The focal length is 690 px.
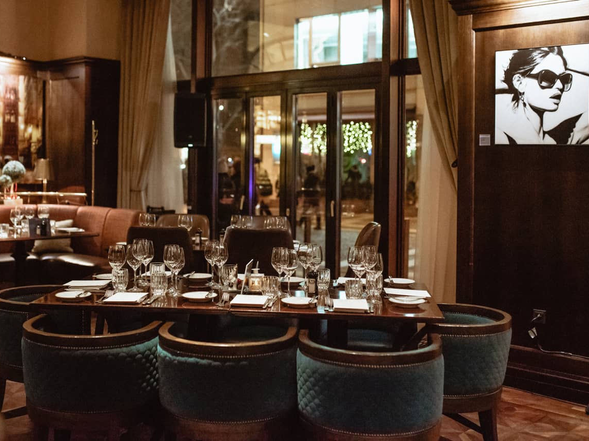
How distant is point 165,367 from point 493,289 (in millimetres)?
2720

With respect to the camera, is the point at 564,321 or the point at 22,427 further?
the point at 564,321

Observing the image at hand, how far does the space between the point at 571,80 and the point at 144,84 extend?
5.47m

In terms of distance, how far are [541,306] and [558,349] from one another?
0.29 m

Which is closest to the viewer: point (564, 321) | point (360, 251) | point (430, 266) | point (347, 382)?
point (347, 382)

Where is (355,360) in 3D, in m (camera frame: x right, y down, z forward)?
(0.23, 0.54, 2.68)

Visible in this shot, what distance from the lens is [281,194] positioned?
7.54m

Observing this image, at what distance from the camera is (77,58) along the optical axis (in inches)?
335

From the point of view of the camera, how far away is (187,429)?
2.83 m

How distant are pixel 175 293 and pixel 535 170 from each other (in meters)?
2.55

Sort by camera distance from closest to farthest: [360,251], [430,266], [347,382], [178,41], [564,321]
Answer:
1. [347,382]
2. [360,251]
3. [564,321]
4. [430,266]
5. [178,41]

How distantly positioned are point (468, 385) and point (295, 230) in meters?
4.36

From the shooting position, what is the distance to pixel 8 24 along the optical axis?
8.62 m

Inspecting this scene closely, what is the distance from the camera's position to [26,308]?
3.45 m

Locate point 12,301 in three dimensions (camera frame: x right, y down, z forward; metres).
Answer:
(-1.49, 0.43, 3.56)

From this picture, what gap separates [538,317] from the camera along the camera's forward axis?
4.62 metres

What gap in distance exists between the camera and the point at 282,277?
3876mm

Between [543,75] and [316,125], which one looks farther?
[316,125]

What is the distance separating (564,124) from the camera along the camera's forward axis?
14.7 feet

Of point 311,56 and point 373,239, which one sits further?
point 311,56

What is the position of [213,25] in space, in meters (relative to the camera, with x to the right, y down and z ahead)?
(-0.97, -2.34, 8.20)

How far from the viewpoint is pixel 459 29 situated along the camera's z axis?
4.84m

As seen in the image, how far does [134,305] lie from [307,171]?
4.37 metres
